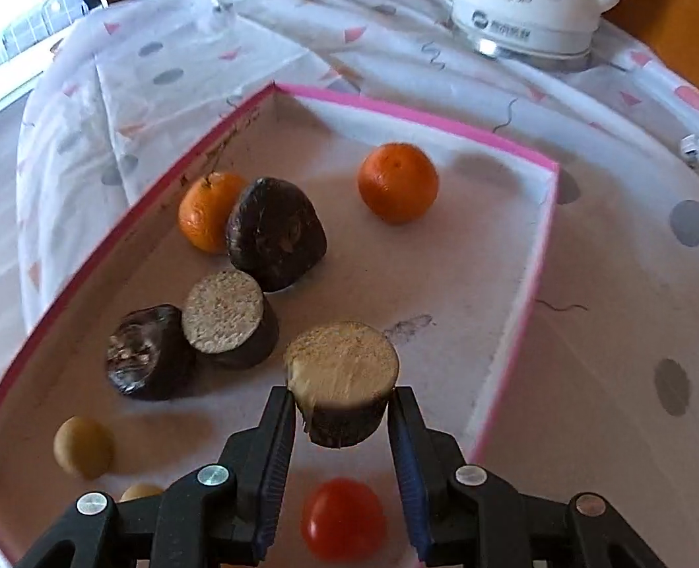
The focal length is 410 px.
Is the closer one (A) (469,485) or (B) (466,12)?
(A) (469,485)

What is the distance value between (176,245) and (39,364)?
99mm

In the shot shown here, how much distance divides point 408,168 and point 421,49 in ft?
0.649

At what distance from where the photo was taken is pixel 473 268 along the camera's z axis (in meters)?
0.191

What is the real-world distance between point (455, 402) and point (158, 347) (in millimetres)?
122

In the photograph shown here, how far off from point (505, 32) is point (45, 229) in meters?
0.411

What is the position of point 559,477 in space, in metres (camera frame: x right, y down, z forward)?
(0.088, 0.080, 0.139)

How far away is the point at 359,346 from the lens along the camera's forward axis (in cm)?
11.6

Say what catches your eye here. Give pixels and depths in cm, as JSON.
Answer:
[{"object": "red tomato", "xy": [343, 520], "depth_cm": 11.5}, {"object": "pink-rimmed tray", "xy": [523, 305], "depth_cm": 15.2}]

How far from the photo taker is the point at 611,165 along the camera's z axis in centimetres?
22.1

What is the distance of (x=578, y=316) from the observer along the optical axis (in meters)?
0.177

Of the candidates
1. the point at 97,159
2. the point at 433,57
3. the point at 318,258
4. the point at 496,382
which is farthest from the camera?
the point at 433,57

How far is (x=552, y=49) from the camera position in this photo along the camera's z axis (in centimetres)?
29.0

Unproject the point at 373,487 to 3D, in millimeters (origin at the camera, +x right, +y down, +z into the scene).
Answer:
(9, 77, 141)

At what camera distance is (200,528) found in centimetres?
6.0

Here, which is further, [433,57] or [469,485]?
[433,57]

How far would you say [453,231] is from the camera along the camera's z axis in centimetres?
20.3

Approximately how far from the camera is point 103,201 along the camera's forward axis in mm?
235
